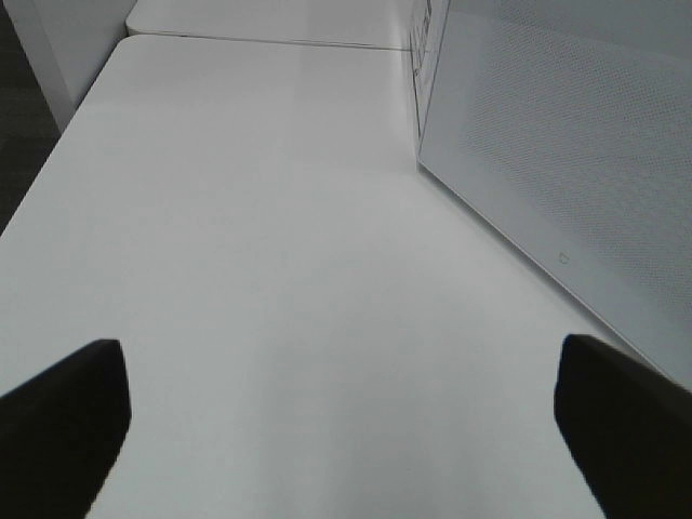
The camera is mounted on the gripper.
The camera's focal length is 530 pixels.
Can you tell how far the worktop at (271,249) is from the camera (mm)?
451 mm
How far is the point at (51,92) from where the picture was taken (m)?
0.573 m
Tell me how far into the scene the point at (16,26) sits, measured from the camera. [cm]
51.7 cm
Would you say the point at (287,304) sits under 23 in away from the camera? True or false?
True
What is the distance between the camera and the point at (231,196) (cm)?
49.3 cm
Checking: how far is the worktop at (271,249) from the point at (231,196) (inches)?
3.0 in
